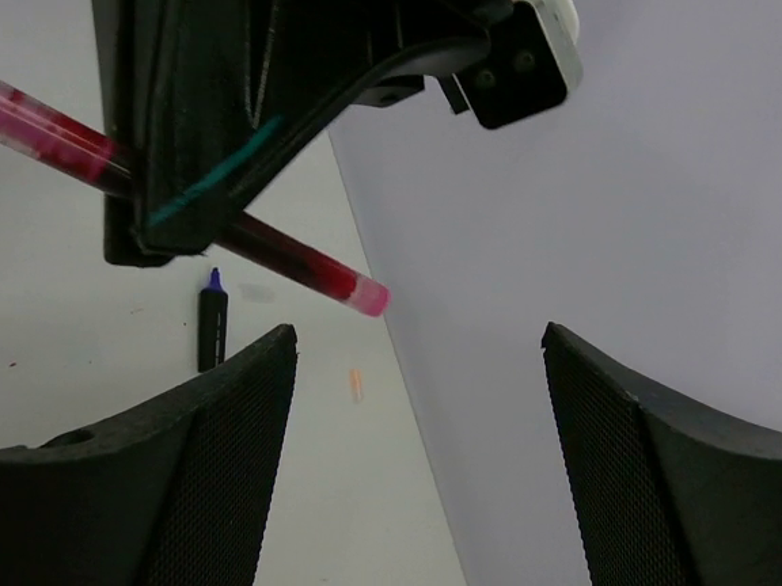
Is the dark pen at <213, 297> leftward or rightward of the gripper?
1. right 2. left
2
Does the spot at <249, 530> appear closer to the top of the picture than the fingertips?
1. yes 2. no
2
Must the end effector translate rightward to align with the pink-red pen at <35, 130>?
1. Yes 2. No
2
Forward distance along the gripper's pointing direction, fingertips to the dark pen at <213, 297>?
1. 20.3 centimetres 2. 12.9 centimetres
1
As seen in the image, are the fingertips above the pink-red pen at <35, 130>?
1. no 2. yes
1
